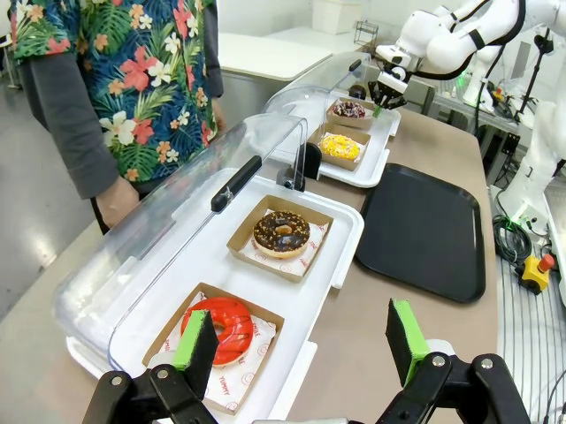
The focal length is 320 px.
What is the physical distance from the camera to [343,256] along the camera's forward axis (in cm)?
50.4

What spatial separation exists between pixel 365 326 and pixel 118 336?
1.154ft

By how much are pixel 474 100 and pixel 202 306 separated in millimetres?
1652

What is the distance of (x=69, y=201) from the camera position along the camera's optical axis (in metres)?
1.690

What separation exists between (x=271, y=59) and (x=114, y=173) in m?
1.086

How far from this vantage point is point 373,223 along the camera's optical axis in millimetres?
597

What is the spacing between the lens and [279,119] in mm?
490

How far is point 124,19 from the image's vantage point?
1.370 feet

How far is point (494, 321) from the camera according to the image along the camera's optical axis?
17.43 inches

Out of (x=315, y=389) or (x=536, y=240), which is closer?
(x=315, y=389)

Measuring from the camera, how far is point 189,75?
1.976 feet

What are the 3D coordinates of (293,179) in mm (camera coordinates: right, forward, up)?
(19, 582, 68)

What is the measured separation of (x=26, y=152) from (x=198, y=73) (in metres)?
2.331

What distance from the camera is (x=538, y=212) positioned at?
0.773m

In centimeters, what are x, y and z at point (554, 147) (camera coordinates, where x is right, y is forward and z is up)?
(77.3, 65.9, 19.6)

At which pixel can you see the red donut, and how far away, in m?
(231,316), 0.389 m

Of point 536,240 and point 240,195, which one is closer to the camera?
point 240,195

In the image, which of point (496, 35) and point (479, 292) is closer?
point (479, 292)
